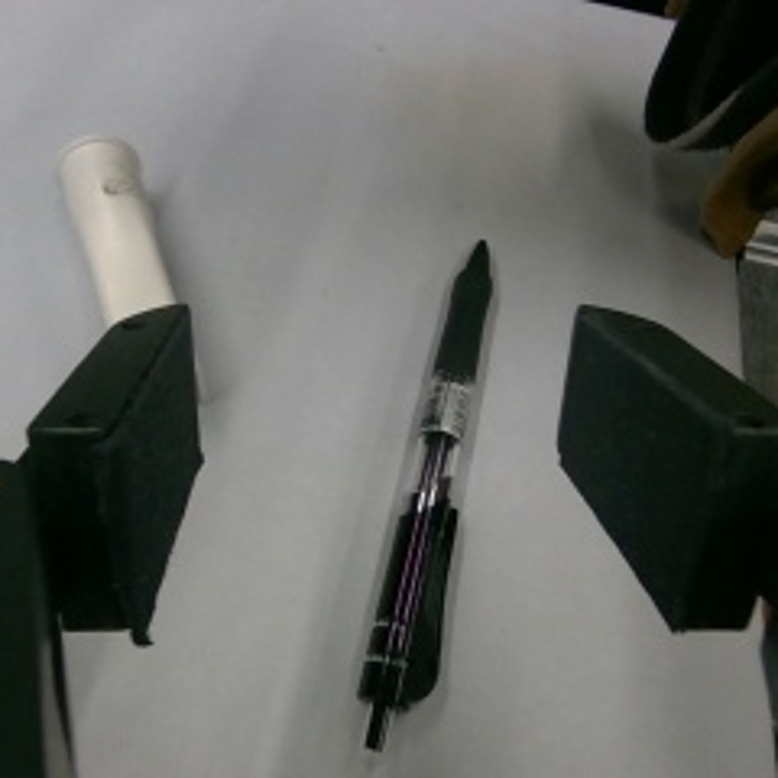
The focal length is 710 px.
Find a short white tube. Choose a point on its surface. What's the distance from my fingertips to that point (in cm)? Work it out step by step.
Where the fingertips would meet: at (392, 401), depth: about 11.2 cm
Short white tube: at (115, 244), depth: about 19.2 cm
Forward = object depth - fingertip depth = 19.2 - 11.2 = 8.0 cm
Right of the fingertips: about -6.9 cm
Down from the fingertips: about -4.2 cm
Straight-line distance = sqrt(forward^2 + right^2 + down^2) = sqrt(8.0^2 + (-6.9)^2 + (-4.2)^2) = 11.4 cm
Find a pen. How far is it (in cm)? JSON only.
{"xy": [429, 500], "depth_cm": 17.3}
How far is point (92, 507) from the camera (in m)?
0.07
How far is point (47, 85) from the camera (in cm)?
26.0
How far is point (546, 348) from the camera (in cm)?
20.3
